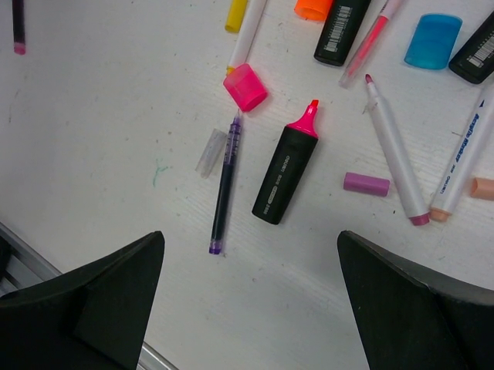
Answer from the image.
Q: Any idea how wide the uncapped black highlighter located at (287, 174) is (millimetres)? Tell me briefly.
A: The uncapped black highlighter located at (287, 174) is roughly 26mm across.
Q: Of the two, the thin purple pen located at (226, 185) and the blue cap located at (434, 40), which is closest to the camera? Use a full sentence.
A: Of the thin purple pen located at (226, 185) and the blue cap located at (434, 40), the one in front from the camera's view is the blue cap.
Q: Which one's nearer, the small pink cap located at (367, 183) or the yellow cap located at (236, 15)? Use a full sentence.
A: Between the small pink cap located at (367, 183) and the yellow cap located at (236, 15), the one closer to the camera is the small pink cap.
